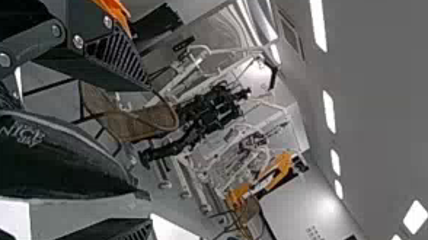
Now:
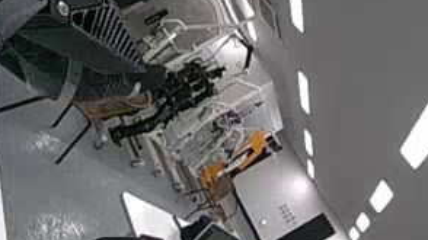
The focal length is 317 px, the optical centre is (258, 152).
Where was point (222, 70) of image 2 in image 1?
[246, 92]
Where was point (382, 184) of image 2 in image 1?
[415, 203]
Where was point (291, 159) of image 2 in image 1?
[319, 179]
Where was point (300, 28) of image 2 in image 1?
[324, 49]
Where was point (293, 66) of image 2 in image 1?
[317, 84]
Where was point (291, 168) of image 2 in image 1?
[319, 188]
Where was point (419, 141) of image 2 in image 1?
out of view
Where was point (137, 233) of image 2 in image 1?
out of view
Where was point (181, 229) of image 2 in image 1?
out of view
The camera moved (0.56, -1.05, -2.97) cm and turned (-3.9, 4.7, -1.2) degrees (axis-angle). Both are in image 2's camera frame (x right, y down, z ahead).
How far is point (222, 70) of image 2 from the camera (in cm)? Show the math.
Match in image 1: (246, 92)
Lens distortion: small
Corrected for the turn = (246, 92) rotated by (3.9, -4.7, 1.2) degrees = (221, 68)
Parallax in y = 68 - 70 = -2 px, too small to triangulate
Estimated depth ≈ 334.0 cm
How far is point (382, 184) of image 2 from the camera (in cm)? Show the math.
Match in image 1: (415, 203)
Lens distortion: small
Corrected for the turn = (415, 203) rotated by (3.9, -4.7, 1.2) degrees = (382, 183)
Parallax in y = 183 - 184 = -1 px, too small to triangulate
Estimated depth ≈ 482.2 cm
